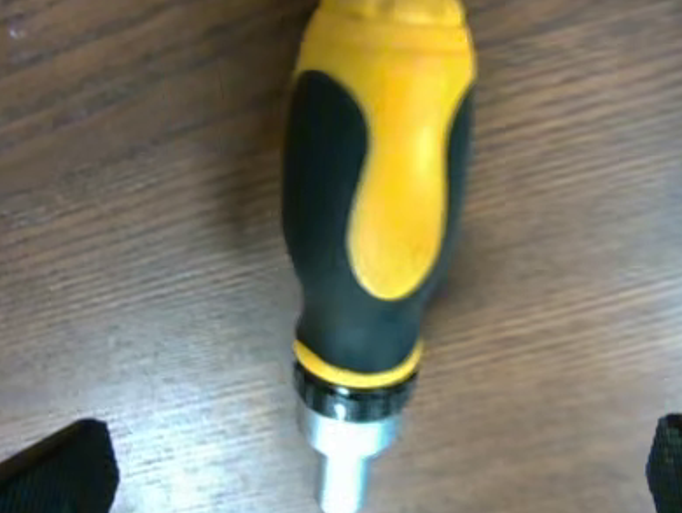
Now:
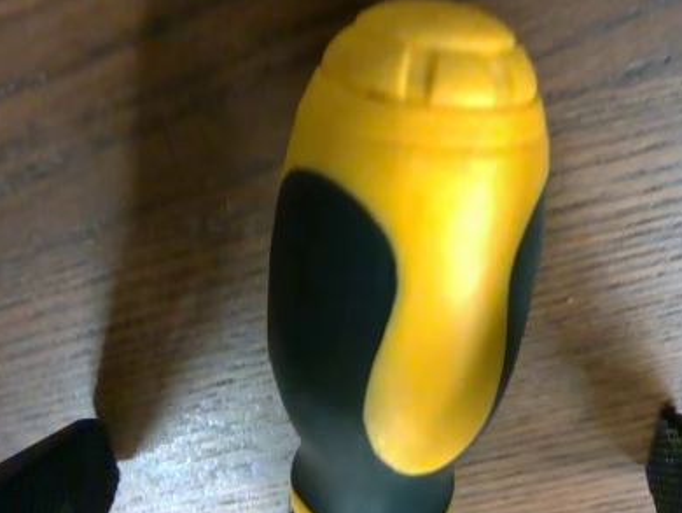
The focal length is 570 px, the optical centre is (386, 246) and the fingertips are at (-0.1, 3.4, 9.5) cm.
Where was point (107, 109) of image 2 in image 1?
[161, 51]
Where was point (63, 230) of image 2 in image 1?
[124, 146]
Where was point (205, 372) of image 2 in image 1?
[228, 265]
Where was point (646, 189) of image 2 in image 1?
[561, 113]
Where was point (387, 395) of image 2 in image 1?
[363, 231]
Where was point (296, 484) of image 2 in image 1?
[299, 333]
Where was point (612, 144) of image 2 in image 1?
[534, 78]
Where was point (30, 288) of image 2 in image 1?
[95, 194]
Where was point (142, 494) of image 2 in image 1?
[173, 375]
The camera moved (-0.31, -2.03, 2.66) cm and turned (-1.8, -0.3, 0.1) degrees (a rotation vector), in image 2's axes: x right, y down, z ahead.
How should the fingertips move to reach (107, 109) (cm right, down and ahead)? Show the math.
Match in image 1: (161, 51)
Lens distortion: small
With the camera's turn undone = (161, 51) rotated by (1.8, 0.3, -0.1) degrees = (162, 32)
Disparity in y = 32 - 109 = -77 px
Pixels from centre = 32 - 246 = -214 px
Depth = (focal length · move down - pixels from centre · move ahead) / disparity = (570 · (-2.03) - (-214) · 2.66) / (-77) = (-1157.1 - (-569.24)) / (-77) = -587.86 / (-77) = 7.6 cm
Right of the camera = (x - centre x) · depth / focal length = (107 - 386) · 7.6 / 570 = -3.7 cm
Down from the camera = (y - centre y) · depth / focal length = (109 - 246) · 7.6 / 570 = -1.8 cm
Offset = (right, down, depth) - fingertips = (-3.7, -1.8, 7.6) - (-0.1, 3.4, 9.5) = (-3.6, -5.2, -1.9) cm
Between the fingers? no
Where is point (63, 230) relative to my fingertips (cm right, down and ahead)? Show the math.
Match in image 1: (124, 146)
Lens distortion: small
With the camera's turn undone = (124, 146) rotated by (1.8, 0.3, -0.1) degrees = (126, 128)
Disparity in y = 128 - 230 = -102 px
Pixels from centre = 128 - 246 = -118 px
Depth = (focal length · move down - pixels from centre · move ahead) / disparity = (570 · (-2.03) - (-118) · 2.66) / (-102) = (-1157.1 - (-313.88)) / (-102) = -843.22 / (-102) = 8.3 cm
Right of the camera = (x - centre x) · depth / focal length = (63 - 386) · 8.3 / 570 = -4.7 cm
Down from the camera = (y - centre y) · depth / focal length = (230 - 246) · 8.3 / 570 = -0.2 cm
Offset = (right, down, depth) - fingertips = (-4.7, -0.2, 8.3) - (-0.1, 3.4, 9.5) = (-4.6, -3.6, -1.2) cm
Between the fingers? no
